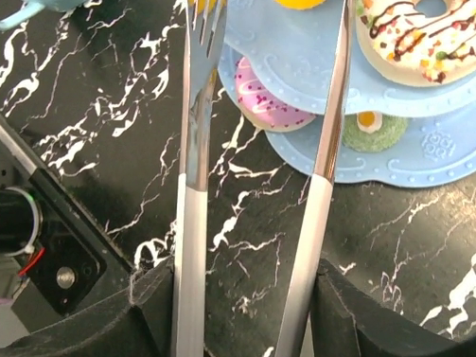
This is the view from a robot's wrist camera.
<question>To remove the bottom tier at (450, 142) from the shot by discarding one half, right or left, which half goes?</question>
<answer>right</answer>
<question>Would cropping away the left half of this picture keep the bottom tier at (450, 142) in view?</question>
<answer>yes</answer>
